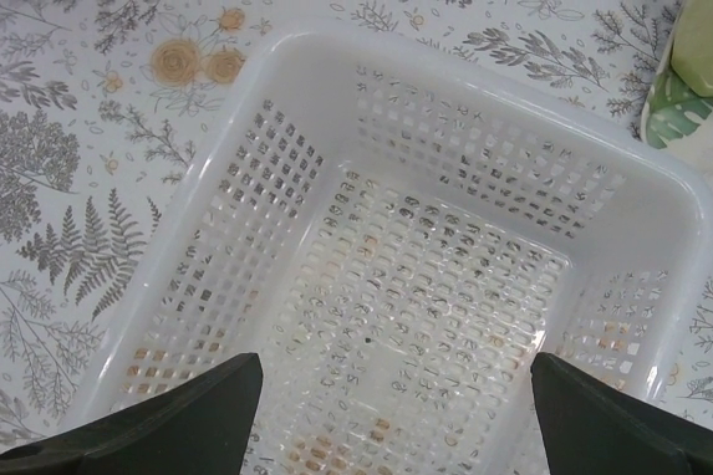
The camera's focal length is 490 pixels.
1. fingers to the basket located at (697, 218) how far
around 19.0 cm
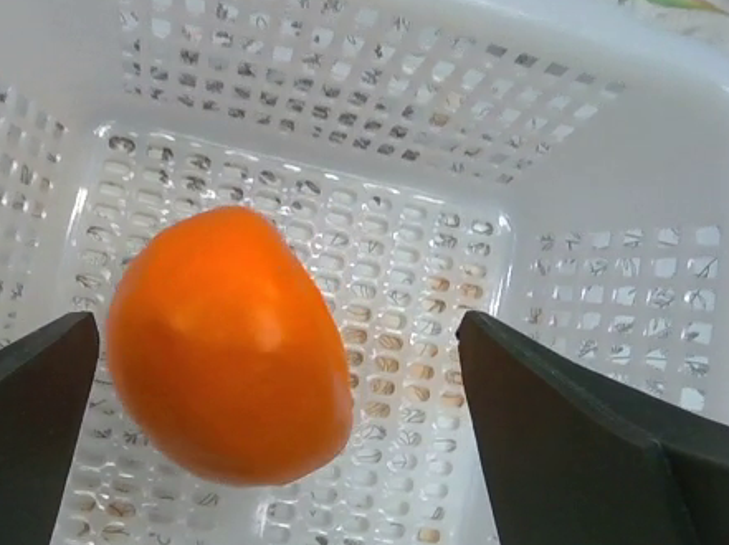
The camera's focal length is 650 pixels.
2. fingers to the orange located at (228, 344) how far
around 2.5 cm
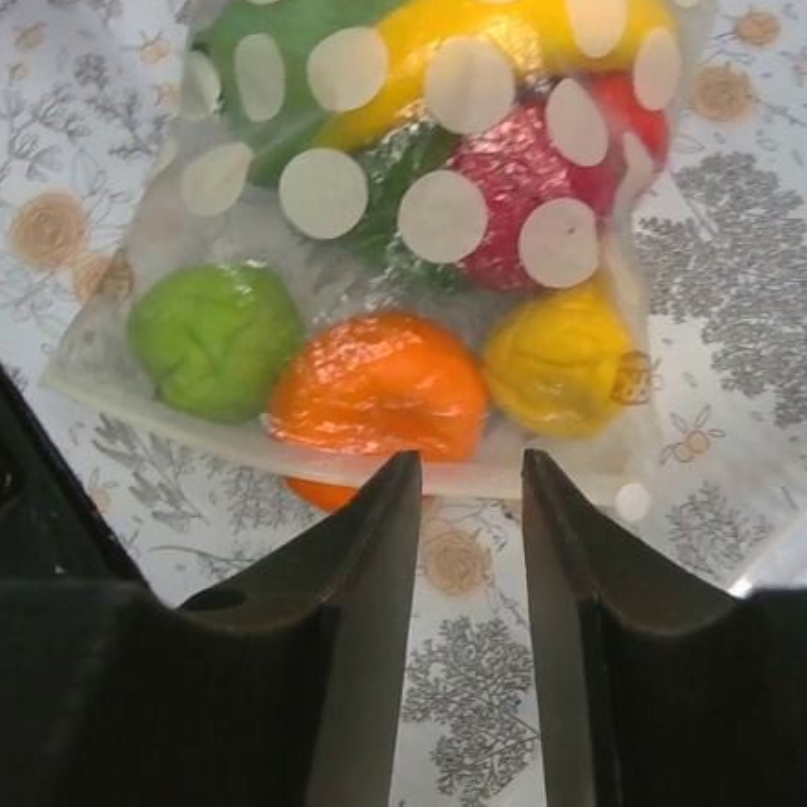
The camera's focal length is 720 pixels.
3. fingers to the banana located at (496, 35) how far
around 15.0 cm
